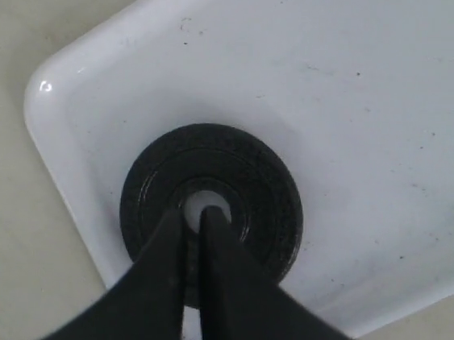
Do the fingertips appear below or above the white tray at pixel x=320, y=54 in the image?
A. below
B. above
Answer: A. below
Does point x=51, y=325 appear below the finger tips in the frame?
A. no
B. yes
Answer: B. yes
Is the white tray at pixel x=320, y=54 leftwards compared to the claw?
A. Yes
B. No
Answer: B. No
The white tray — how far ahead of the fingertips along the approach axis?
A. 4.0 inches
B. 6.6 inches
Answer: A. 4.0 inches
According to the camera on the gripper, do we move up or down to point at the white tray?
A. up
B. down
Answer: A. up
